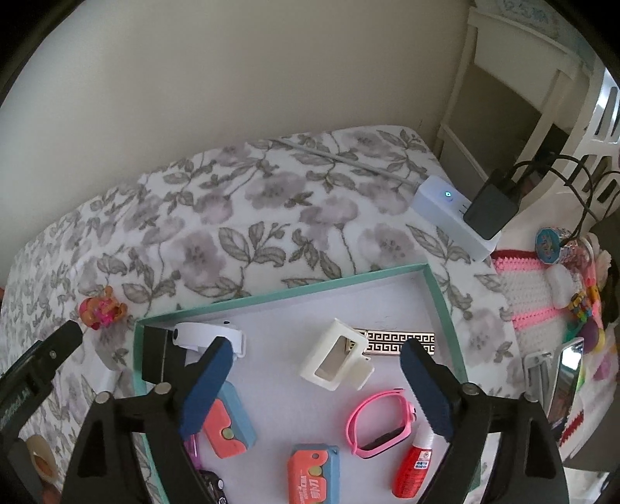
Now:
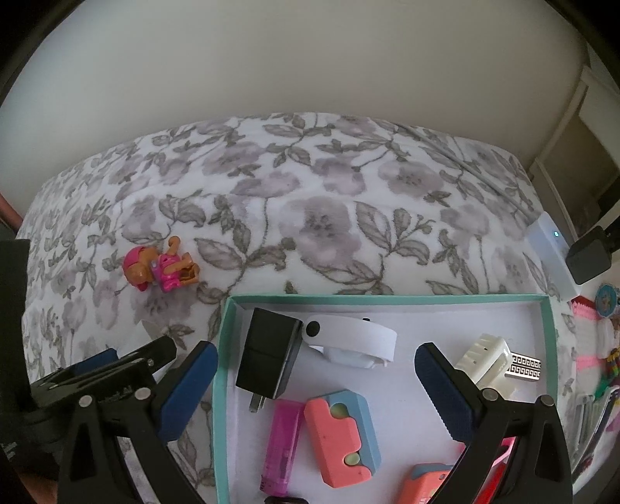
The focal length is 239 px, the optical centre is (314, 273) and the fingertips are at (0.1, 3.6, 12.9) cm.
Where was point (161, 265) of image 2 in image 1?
[100, 308]
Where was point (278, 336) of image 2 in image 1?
[157, 343]
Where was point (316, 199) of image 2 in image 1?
[190, 236]
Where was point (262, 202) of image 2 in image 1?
[157, 248]
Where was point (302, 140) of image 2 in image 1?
[190, 183]
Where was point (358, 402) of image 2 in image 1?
[221, 386]
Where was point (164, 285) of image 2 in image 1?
[104, 323]
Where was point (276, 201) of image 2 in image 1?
[166, 244]
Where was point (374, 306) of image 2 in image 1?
[228, 310]
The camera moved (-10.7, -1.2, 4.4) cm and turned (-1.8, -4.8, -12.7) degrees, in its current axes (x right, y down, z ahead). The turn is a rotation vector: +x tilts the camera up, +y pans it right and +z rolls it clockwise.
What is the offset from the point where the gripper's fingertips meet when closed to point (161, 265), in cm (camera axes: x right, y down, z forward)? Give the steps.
Same point in image 1: (100, 308)
Lens distortion: too large to triangulate
Depth by eye ~ 16.6 cm
Right of the camera ~ -12.4 cm
Down from the camera ~ -0.6 cm
Offset = (right, down, depth) - fingertips = (-12.4, -0.6, 16.6) - (0.1, 3.6, 12.9) = (-12.5, -4.2, 3.7) cm
Between the fingers? no
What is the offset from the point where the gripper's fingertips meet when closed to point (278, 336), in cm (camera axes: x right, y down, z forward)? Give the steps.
Same point in image 1: (157, 343)
Lens distortion: too large to triangulate
Depth by eye ~ 13.1 cm
Right of the camera = (x - centre x) * depth / focal length = (278 - 314) * 13.1 / 239 = -2.0 cm
Down from the camera = (y - centre y) * depth / focal length = (336 - 273) * 13.1 / 239 = 3.5 cm
Offset = (right, down, depth) - fingertips = (-2.0, 3.5, 13.1) - (0.1, 3.6, 12.9) = (-2.1, -0.1, 0.2) cm
Between the fingers? maybe
